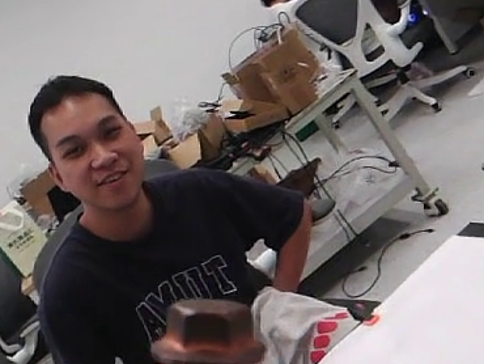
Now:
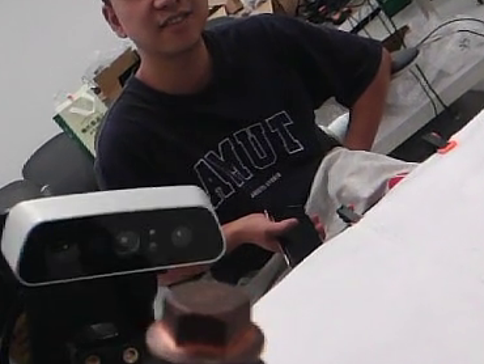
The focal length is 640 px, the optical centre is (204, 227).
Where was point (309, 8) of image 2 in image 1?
[232, 142]
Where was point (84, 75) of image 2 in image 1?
[9, 185]
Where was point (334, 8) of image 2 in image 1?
[255, 145]
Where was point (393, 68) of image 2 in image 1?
[313, 215]
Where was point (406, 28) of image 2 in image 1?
[318, 160]
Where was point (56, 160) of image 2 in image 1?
out of view
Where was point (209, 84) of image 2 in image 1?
[151, 232]
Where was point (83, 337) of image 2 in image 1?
moved
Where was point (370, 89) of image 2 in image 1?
[295, 235]
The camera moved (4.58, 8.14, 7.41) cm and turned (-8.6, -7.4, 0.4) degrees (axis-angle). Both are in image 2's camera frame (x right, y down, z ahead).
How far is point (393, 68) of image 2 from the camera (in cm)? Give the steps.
Match in image 1: (313, 215)
Lens distortion: small
Corrected for the turn = (313, 215) rotated by (8.6, 7.4, -0.4) degrees = (402, 115)
Shift in y = 115 - 68 = 47 px
Pixels from centre = 115 - 227 = -112 px
Depth = (focal length × move down - pixels from centre × move ahead) / shift = (640 × 8.14 - (-112) × 7.41) / 47 = (5209.6 - (-829.92)) / 47 = 6039.52 / 47 = 128.5 cm
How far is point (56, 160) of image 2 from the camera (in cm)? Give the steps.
Match in image 1: out of view, so can't triangulate
Depth by eye ≈ 331.9 cm
